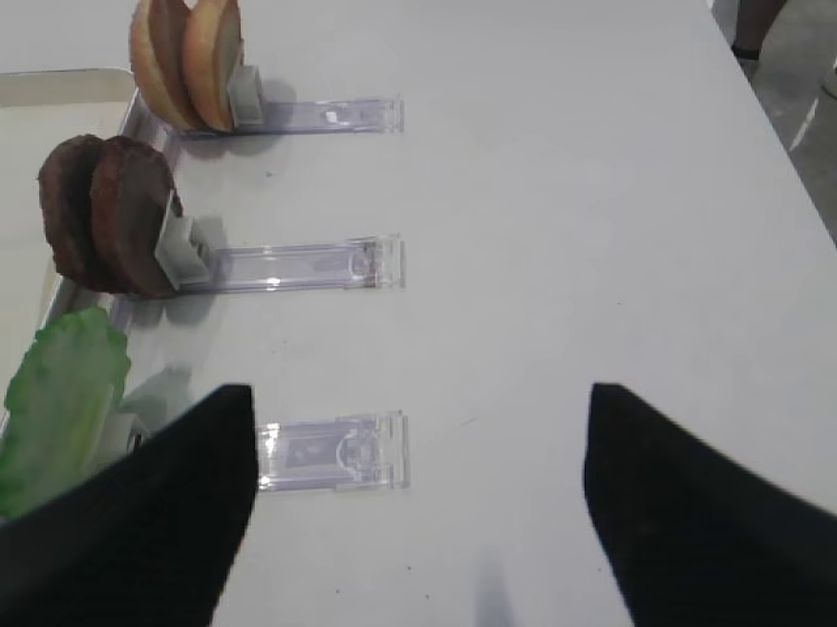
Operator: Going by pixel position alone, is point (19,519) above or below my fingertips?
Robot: below
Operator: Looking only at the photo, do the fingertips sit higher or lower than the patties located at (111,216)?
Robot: lower
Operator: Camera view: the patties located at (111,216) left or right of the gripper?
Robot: left
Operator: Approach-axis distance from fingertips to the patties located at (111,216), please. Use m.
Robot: 0.209 m
